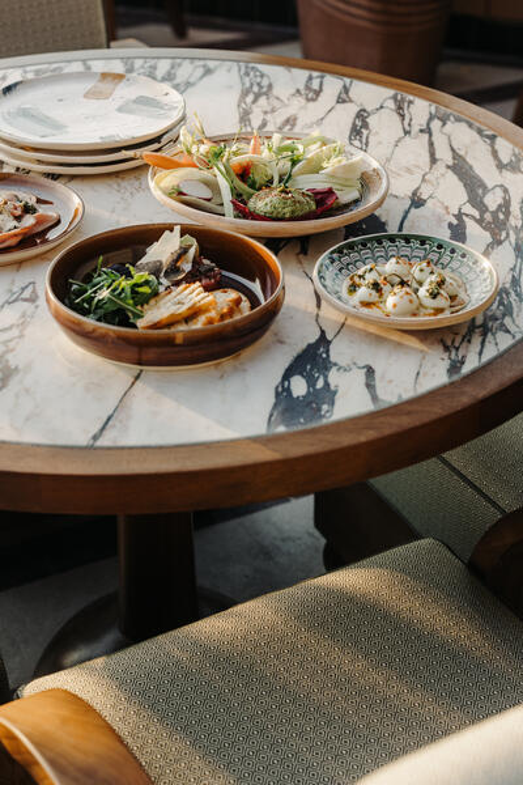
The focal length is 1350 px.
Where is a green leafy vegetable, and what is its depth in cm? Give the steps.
Pixel: (113, 295)
Edge pixels: (67, 300), (157, 289)
Span in pixels = sqrt((157 - 67)^2 + (300 - 289)^2) = 91 px
Actual span: about 8.3 cm
Distance from the camera = focal length * actual span / span in pixels = 1350 * 8.3 / 91 = 123.1 cm
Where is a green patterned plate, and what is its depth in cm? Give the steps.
Pixel: (413, 253)
Edge pixels: (314, 268), (498, 283)
Span in pixels = sqrt((498 - 314)^2 + (283 - 268)^2) = 185 px
Actual span: about 18.4 cm
Distance from the camera = focal length * actual span / span in pixels = 1350 * 18.4 / 185 = 134.3 cm
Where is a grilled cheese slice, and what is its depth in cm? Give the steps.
Pixel: (175, 306)
Edge pixels: (136, 322), (208, 292)
Span in pixels = sqrt((208 - 136)^2 + (322 - 292)^2) = 78 px
Actual span: about 7.1 cm
Distance from the camera = focal length * actual span / span in pixels = 1350 * 7.1 / 78 = 122.9 cm
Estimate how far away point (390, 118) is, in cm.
177.4
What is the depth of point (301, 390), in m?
1.193
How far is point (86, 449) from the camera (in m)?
1.118
